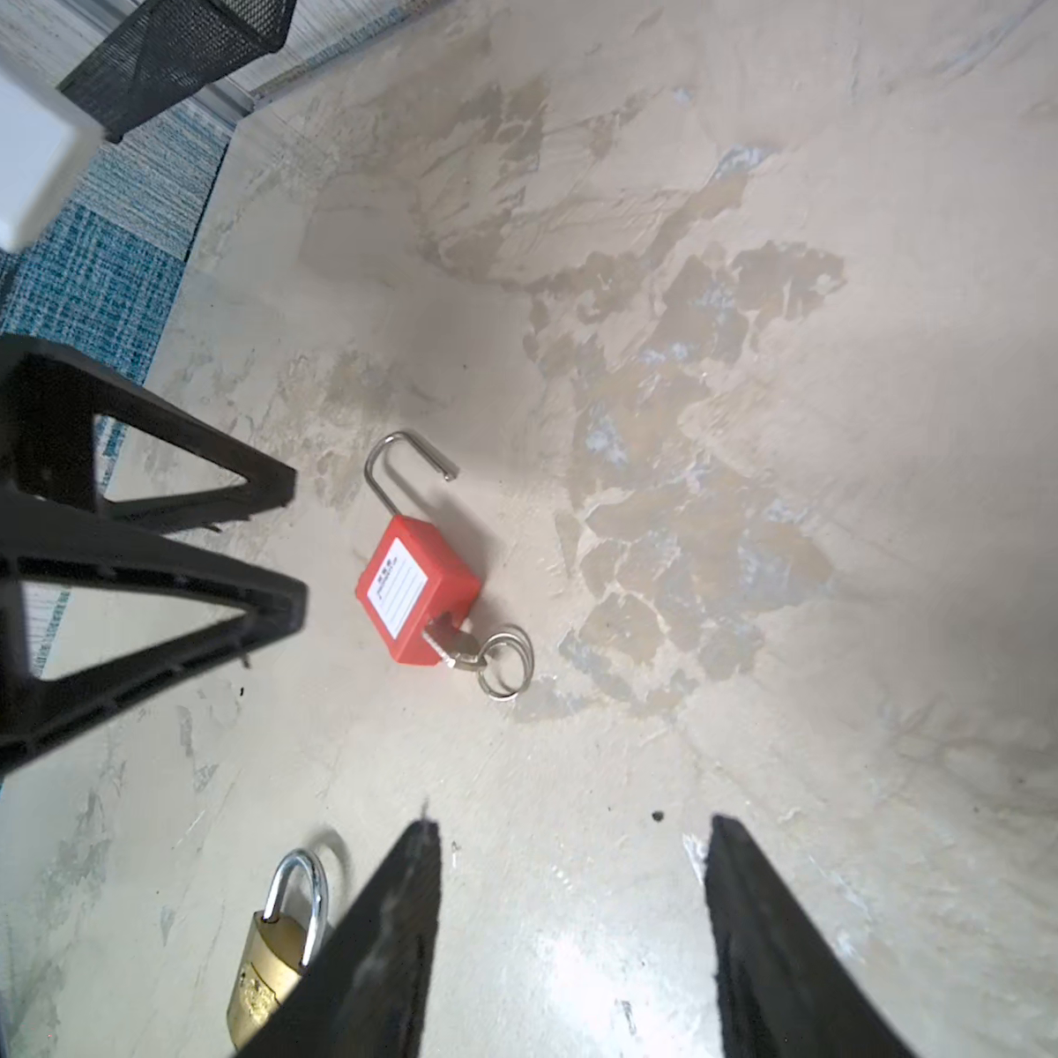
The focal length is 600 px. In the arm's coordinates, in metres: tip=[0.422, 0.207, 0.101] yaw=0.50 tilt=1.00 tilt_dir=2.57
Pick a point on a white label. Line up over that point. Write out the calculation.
White label: at (398, 585)
Spot straight below the gripper: (752, 822)
Gap right in the image ≈ -0.126 m
Gap up in the image ≈ 0.076 m
Image right, in the arm's axes = (cos(yaw), sin(yaw)) = (cos(0.50), sin(0.50)) = (0.878, 0.479)
Image up, in the arm's axes = (-sin(yaw), cos(yaw)) = (-0.479, 0.878)
Move = gap right × image right + gap up × image up = -0.126 × (0.878, 0.479) + 0.076 × (-0.479, 0.878) = (-0.147, 0.006) m
Goal = tip + move = (0.422, 0.207) + (-0.147, 0.006) = (0.275, 0.213) m
Length of the move = √((-0.147)² + 0.006²) = 0.147 m
Already lined up (within 0.02 m)? 0.147 ≥ 0.02, so no
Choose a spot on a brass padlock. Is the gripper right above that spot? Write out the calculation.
Brass padlock: at (279, 949)
Spot straight below the gripper: (752, 822)
Gap right in the image ≈ -0.196 m
Gap up in the image ≈ -0.050 m
Image right, in the arm's axes = (cos(yaw), sin(yaw)) = (cos(0.50), sin(0.50)) = (0.878, 0.479)
Image up, in the arm's axes = (-sin(yaw), cos(yaw)) = (-0.479, 0.878)
Move = gap right × image right + gap up × image up = -0.196 × (0.878, 0.479) + (-0.050) × (-0.479, 0.878) = (-0.148, -0.138) m
Goal = tip + move = (0.422, 0.207) + (-0.148, -0.138) = (0.274, 0.069) m
Length of the move = √((-0.148)² + (-0.138)²) = 0.202 m
Lined up (within 0.02 m)? 0.202 ≥ 0.02, so no
